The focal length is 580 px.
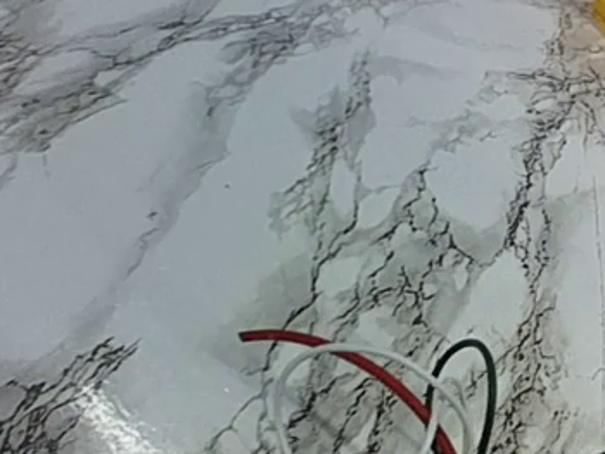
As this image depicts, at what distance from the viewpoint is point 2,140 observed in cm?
23.5

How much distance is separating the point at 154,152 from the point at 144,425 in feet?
0.381

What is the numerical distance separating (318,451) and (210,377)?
0.045 metres

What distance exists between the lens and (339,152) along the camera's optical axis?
10.29 inches

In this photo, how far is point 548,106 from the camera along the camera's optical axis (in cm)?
31.1

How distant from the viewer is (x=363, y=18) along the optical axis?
32.6 cm

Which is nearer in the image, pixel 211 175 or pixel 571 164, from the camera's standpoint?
pixel 211 175

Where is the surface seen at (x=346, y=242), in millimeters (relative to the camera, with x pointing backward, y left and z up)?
(-235, -18, -6)

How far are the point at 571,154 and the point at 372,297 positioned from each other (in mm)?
152

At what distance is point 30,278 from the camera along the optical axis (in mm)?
203

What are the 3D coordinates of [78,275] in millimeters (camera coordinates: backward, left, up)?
(-207, 84, -18)

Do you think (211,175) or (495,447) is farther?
(211,175)

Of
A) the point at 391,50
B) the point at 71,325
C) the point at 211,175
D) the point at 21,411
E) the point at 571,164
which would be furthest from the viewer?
the point at 391,50

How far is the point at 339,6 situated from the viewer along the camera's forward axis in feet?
1.077

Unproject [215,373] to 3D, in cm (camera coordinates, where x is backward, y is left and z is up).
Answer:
(-19.6, 3.0, -5.0)

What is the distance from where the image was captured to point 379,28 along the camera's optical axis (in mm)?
323

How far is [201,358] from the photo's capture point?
19.8cm

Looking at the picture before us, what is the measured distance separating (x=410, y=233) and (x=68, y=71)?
0.180 metres

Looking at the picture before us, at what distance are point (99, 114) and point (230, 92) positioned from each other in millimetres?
63

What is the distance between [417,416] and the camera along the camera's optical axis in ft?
0.647

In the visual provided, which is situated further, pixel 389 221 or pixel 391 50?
pixel 391 50

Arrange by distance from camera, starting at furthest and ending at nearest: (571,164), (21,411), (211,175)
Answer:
(571,164)
(211,175)
(21,411)

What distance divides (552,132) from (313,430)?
8.31 inches
